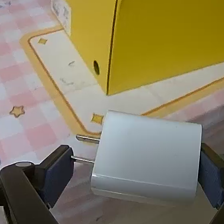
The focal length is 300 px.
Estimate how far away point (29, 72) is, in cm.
34.8
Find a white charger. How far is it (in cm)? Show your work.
Pixel: (147, 157)
Edge pixels: (96, 152), (198, 167)
Size in the image = √((198 − 96)² + (167 − 152)²) = 103 px
True size ≈ 4.7 cm
Depth = focal length × true size ÷ size in the image = 300 × 4.7 ÷ 103 = 13.7 cm
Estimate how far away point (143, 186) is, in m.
0.13
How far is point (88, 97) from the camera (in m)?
0.33
